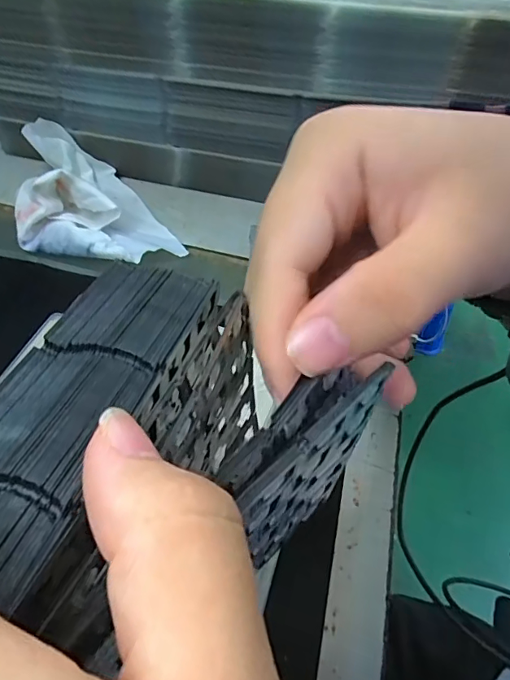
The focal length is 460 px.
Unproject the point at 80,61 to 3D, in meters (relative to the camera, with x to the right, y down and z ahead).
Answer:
(-0.128, -0.204, 0.320)

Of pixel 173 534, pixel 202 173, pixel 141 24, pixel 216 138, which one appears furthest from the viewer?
pixel 202 173

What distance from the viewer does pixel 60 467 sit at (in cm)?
10.2

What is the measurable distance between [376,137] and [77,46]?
0.296 metres

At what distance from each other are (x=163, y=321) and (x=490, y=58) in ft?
0.927

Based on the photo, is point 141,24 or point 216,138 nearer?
point 141,24

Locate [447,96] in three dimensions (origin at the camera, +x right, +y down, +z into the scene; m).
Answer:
(0.132, -0.167, 0.293)

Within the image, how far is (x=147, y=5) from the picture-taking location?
0.282 meters

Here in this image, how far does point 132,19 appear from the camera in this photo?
0.954 ft

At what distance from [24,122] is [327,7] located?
0.866 feet

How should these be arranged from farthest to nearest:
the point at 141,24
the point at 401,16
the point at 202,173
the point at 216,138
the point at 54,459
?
1. the point at 202,173
2. the point at 216,138
3. the point at 141,24
4. the point at 401,16
5. the point at 54,459

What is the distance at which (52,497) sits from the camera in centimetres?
9.8

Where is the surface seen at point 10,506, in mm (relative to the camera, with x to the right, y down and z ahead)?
(-48, 32, 96)

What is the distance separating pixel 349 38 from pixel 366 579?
304 mm

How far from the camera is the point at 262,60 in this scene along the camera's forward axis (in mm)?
295

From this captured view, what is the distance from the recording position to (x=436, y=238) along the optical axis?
109 mm

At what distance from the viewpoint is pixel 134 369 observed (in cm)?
11.7

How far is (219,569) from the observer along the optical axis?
0.240ft

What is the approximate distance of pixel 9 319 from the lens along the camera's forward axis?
11.99 inches

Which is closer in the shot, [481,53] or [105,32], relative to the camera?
[481,53]

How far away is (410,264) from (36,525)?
0.312 ft

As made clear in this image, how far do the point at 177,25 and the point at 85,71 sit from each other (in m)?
0.083

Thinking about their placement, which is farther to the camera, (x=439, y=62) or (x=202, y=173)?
(x=202, y=173)
